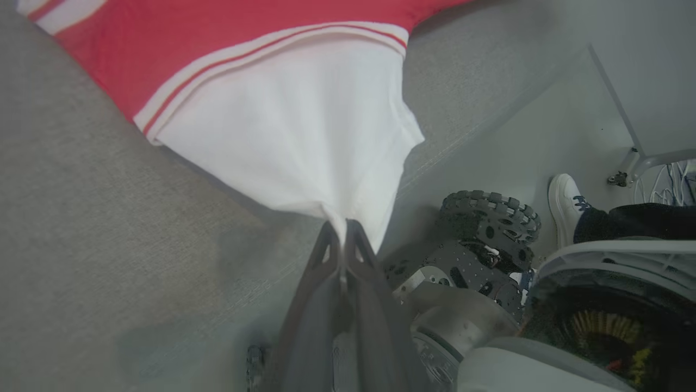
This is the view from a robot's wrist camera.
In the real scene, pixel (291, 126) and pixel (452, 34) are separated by 20.3 centimetres, point to point.
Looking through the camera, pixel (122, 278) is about 14.1 centimetres away.
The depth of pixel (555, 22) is 35.7 centimetres.
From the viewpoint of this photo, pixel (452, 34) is 25.8 centimetres away.
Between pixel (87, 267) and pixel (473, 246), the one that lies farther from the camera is pixel (473, 246).
